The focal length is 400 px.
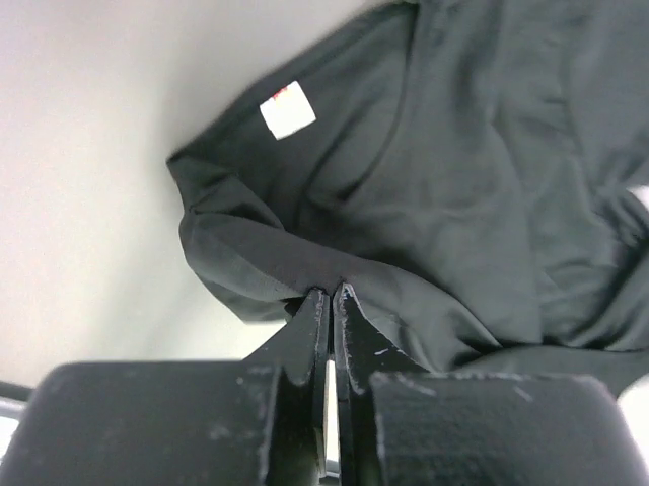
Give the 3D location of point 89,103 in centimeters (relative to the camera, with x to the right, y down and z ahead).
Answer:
(-14.5, -8.5, 23.6)

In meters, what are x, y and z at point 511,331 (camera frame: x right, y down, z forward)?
(0.186, 0.090, 0.403)

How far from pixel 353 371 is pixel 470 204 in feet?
0.90

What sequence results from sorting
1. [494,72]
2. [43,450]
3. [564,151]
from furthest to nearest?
[564,151] → [494,72] → [43,450]

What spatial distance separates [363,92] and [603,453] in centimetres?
26.4

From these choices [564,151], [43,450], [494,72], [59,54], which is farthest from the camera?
[564,151]

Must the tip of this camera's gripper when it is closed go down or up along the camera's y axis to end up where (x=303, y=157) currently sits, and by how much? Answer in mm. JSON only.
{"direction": "up", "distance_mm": 79}

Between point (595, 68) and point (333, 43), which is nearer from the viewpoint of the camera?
point (333, 43)

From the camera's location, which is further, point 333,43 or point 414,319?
point 414,319

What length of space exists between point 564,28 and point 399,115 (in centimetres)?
13.4

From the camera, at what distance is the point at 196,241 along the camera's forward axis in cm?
23.1

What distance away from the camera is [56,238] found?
0.27 meters

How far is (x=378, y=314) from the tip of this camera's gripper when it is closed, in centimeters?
17.7

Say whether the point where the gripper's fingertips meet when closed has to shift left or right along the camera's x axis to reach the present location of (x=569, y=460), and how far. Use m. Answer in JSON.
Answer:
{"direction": "right", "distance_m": 0.017}

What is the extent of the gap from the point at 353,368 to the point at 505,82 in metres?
0.28

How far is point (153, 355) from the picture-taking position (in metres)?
0.33

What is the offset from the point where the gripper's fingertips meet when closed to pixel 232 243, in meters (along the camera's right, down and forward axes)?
(-0.056, -0.019, 0.075)

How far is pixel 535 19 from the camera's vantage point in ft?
0.89

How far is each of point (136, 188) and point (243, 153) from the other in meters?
0.08

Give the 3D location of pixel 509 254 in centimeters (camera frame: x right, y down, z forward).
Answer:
(16.2, 1.0, 35.5)

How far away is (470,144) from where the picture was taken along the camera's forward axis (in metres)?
0.30

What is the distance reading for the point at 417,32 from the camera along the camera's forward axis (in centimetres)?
25.6

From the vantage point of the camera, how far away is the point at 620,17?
0.934ft

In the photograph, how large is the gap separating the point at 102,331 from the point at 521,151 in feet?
1.18

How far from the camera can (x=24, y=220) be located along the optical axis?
25.9 cm

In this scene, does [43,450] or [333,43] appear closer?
[43,450]

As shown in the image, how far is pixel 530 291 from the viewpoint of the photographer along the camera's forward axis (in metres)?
0.38
